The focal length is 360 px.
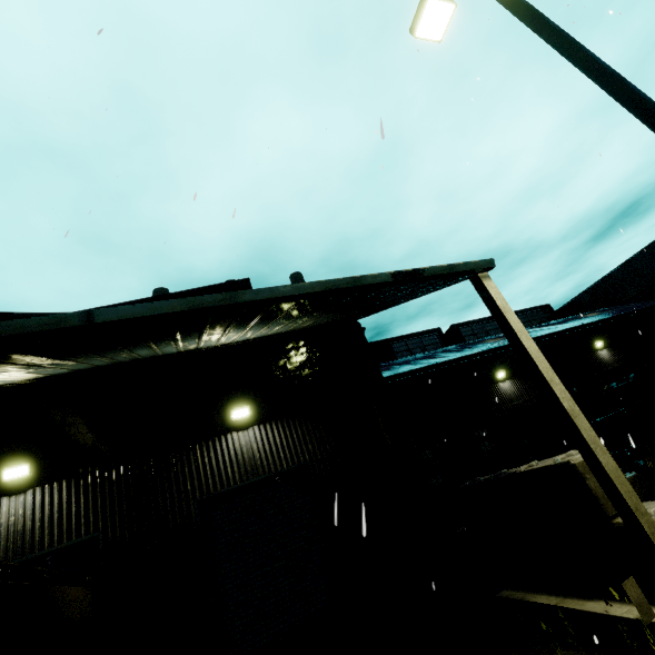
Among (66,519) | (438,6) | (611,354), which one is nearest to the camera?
(438,6)

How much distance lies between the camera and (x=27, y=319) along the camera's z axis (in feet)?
13.7

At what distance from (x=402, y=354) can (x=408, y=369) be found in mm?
11490

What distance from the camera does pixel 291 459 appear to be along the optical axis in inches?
395

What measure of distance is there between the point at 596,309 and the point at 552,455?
1886 centimetres

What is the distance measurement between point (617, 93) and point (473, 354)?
33.2ft

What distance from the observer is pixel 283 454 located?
32.9 ft

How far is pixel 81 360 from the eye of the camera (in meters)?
7.16

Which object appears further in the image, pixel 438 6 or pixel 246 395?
pixel 246 395

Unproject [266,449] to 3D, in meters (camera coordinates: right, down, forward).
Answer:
(-1.68, 3.38, 10.00)

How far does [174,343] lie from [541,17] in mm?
8236

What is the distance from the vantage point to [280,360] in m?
11.5

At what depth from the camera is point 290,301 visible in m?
5.40

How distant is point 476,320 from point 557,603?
22.8m

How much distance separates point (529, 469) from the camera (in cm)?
694

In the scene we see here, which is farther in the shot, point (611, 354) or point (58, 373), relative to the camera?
point (611, 354)

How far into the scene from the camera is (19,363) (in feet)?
18.8

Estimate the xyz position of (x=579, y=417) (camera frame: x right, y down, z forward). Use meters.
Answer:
(4.03, 1.43, 5.62)

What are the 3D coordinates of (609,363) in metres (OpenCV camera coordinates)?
(19.32, 2.42, 23.91)

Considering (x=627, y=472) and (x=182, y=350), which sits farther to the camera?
(x=182, y=350)

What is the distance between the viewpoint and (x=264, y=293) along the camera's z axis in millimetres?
5168

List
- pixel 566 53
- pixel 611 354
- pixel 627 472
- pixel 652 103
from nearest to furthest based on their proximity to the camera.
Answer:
1. pixel 652 103
2. pixel 566 53
3. pixel 627 472
4. pixel 611 354

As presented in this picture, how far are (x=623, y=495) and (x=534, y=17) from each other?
7008 millimetres
